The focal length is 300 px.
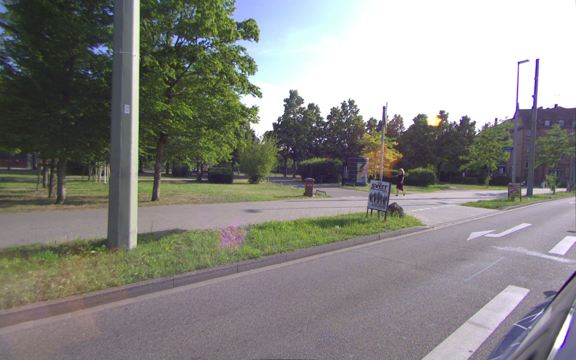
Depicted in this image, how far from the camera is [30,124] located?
29.3 feet

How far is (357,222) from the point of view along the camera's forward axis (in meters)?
8.15

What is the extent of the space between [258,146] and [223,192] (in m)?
12.8

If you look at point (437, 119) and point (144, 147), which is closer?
point (144, 147)

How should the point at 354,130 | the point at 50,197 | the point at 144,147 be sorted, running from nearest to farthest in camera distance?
the point at 50,197, the point at 144,147, the point at 354,130

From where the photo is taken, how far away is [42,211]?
7.69 meters

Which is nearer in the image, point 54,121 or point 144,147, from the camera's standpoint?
point 54,121

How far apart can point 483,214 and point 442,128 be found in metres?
48.2

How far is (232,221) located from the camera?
7.54 metres

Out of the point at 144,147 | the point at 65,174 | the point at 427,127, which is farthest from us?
the point at 427,127

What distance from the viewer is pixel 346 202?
13177 mm

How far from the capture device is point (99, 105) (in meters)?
16.8

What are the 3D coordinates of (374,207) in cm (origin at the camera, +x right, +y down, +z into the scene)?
(277, 91, 913)

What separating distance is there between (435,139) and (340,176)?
3147 cm

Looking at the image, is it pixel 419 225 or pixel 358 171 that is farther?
pixel 358 171

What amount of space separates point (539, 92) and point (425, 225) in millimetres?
24633

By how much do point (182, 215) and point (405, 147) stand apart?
4989 centimetres

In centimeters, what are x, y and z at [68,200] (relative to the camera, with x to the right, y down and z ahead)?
(-751, 81, 1036)

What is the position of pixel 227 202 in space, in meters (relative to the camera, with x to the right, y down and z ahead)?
(-2.10, 0.94, 11.03)

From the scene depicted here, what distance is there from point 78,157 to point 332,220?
7.87m

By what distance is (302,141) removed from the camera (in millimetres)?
44904

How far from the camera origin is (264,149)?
27981mm

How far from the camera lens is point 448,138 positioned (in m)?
55.4
